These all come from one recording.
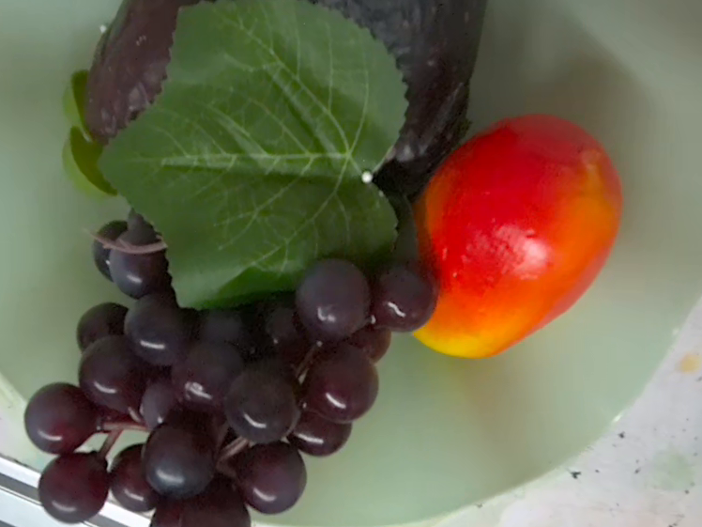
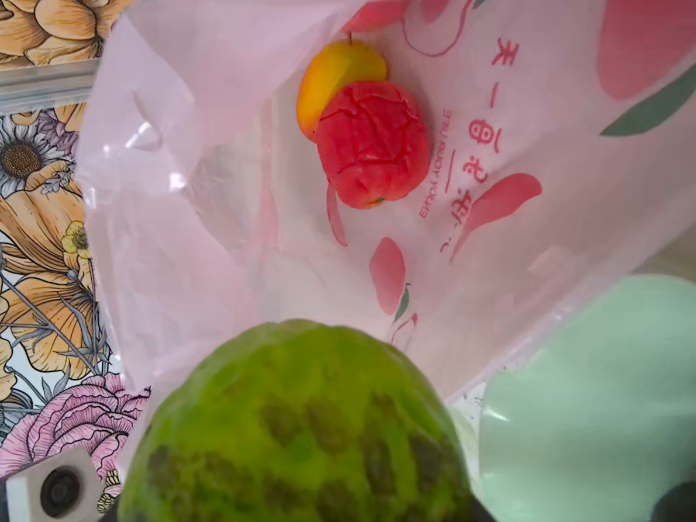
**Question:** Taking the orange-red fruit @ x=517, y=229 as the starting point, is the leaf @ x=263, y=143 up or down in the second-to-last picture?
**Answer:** Up

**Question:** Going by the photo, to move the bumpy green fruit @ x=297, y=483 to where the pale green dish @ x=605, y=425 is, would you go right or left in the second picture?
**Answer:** Right

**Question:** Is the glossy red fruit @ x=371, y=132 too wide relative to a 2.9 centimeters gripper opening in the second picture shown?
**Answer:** Yes

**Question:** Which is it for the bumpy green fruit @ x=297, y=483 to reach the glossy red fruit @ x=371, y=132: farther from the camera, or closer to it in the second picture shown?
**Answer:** Farther

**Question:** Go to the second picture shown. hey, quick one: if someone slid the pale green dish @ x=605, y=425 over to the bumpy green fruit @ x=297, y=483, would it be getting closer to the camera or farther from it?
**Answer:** Closer

